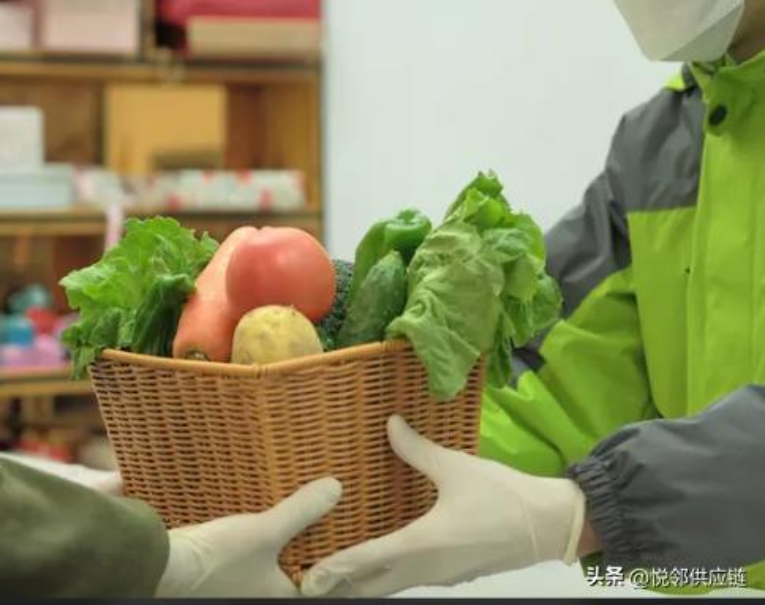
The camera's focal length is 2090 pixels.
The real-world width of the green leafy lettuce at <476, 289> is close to 0.1m.
